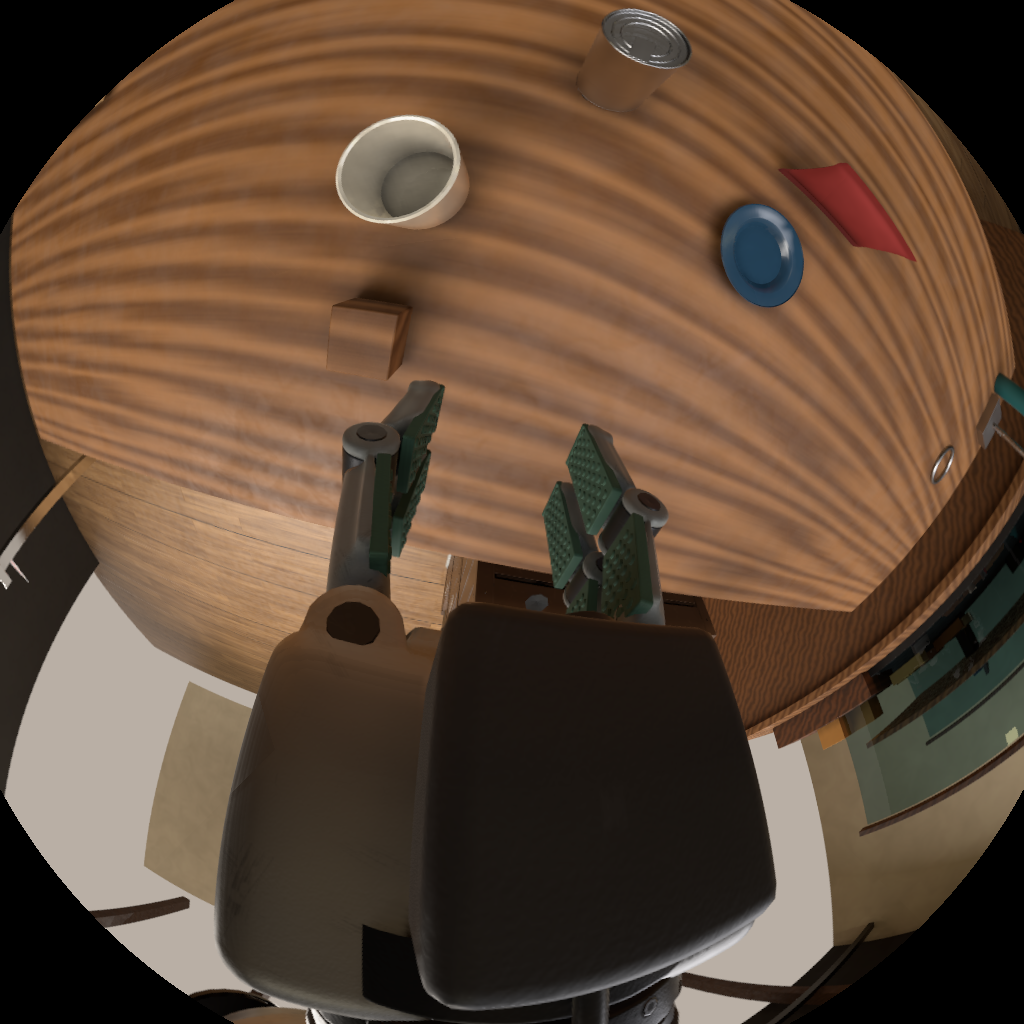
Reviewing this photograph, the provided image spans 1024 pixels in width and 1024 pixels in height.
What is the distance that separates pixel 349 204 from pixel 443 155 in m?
0.108

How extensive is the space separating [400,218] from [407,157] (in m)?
0.109

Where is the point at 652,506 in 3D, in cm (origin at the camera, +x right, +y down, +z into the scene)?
(4.2, -0.2, 10.0)

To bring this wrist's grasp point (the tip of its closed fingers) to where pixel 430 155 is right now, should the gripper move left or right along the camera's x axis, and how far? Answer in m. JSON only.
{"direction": "left", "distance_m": 0.062}

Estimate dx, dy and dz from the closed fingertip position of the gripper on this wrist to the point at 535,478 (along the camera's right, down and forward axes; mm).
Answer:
(32, -25, 266)

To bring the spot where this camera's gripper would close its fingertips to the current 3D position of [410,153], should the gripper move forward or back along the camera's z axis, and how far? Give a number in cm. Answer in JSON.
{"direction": "forward", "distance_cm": 3.5}

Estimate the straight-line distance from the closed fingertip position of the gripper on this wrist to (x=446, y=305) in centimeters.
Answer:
22.8

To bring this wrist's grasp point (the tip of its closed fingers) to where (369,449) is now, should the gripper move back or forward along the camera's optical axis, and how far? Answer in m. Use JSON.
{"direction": "back", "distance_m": 0.054}

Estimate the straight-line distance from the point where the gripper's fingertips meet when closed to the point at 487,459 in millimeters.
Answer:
254

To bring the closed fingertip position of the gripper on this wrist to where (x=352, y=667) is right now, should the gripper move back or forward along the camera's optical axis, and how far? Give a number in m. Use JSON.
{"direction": "back", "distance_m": 0.095}

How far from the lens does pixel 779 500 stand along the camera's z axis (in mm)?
426

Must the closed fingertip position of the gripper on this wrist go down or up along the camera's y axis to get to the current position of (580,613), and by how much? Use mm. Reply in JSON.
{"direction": "down", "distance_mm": 25}

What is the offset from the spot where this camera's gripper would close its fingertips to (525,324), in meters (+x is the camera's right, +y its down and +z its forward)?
(0.018, -0.157, 0.154)

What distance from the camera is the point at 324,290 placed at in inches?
9.96

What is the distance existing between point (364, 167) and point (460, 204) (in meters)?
0.085

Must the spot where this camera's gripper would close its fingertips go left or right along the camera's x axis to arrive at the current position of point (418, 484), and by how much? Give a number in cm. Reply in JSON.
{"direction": "left", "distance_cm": 3.0}

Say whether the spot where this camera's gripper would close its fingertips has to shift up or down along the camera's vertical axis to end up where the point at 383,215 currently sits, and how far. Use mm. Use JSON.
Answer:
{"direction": "up", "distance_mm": 218}

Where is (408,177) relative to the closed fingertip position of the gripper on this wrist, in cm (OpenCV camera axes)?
(-8.1, -26.5, 5.3)

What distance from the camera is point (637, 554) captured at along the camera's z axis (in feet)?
0.270

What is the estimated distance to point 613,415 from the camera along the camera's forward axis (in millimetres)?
350
